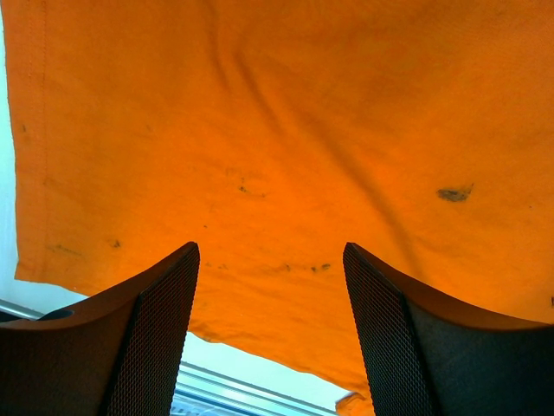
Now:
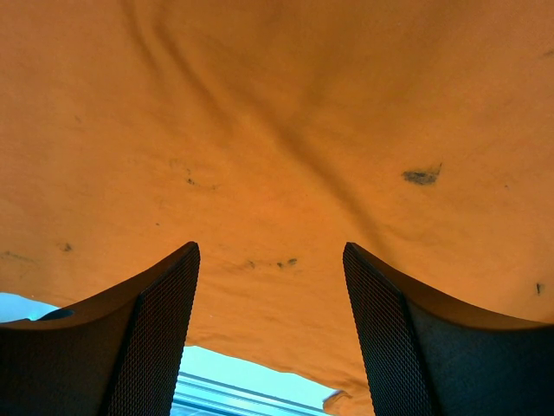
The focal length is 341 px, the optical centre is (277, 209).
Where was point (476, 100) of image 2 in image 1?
[510, 130]
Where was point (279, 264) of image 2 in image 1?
[312, 269]
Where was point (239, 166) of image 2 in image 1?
[289, 178]
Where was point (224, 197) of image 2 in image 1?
[272, 204]
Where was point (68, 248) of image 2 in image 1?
[117, 244]
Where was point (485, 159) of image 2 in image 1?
[512, 182]
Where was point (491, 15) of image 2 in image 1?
[529, 58]
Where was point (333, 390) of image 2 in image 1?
[348, 392]
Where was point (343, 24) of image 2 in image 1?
[399, 60]
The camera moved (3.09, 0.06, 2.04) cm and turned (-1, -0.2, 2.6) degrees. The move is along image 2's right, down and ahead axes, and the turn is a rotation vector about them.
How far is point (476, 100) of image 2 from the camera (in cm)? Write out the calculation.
In image 1: (510, 130)
Lens distortion: small
With the camera's turn undone = (510, 130) rotated by (1, 0.2, -2.6) degrees = (509, 113)
Disparity in x = 509 - 476 = 33 px
Pixels from centre = 509 - 277 = 232 px
Depth = (focal length * move right - pixels from centre * move ahead) / disparity = (341 * 3.09 - 232 * 2.04) / 33 = (1053.69 - 473.28) / 33 = 580.41 / 33 = 17.6 cm
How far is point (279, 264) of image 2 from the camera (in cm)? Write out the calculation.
In image 1: (312, 269)
Lens distortion: small
With the camera's turn undone = (312, 269) rotated by (1, 0.2, -2.6) degrees = (316, 261)
Disparity in x = 316 - 279 = 37 px
Pixels from centre = 316 - 277 = 39 px
Depth = (focal length * move right - pixels from centre * move ahead) / disparity = (341 * 3.09 - 39 * 2.04) / 37 = (1053.69 - 79.56) / 37 = 974.13 / 37 = 26.3 cm
